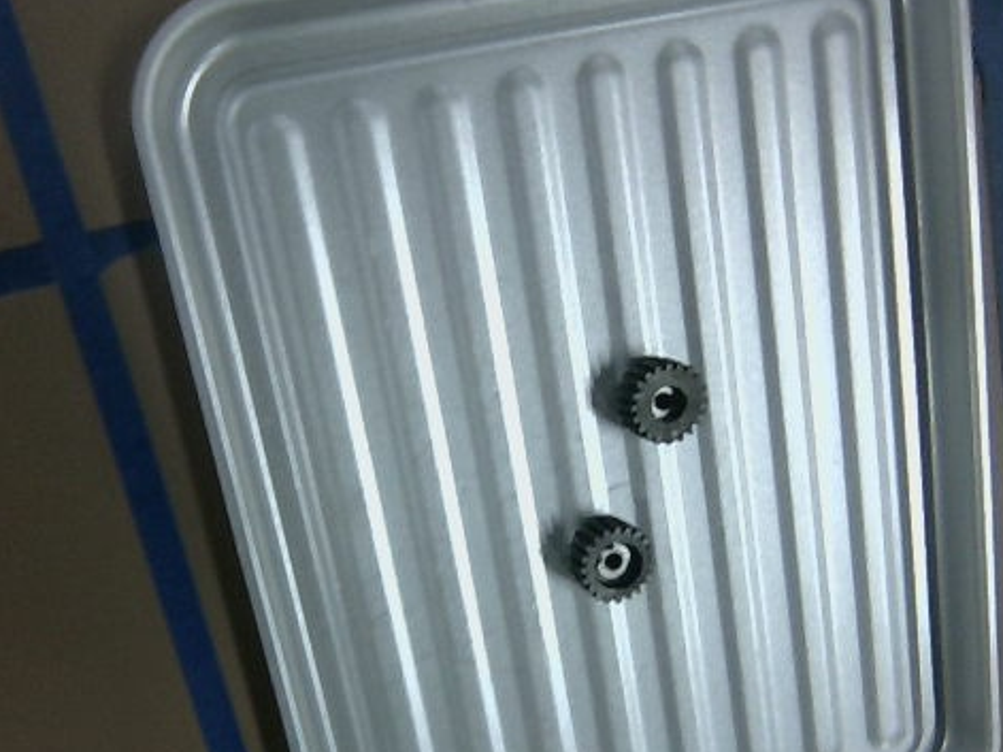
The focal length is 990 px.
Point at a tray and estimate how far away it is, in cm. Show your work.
Position in the image: (346, 510)
Opposite edges: (223, 483), (992, 432)
Size in the image = √((992 - 223)² + (483 - 432)²) = 771 px
Real size ≈ 21.3 cm
Depth = focal length · real size / size in the image = 990 · 21.3 / 771 = 27.4 cm
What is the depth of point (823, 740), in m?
0.302
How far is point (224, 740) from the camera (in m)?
0.274
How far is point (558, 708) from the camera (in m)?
0.285
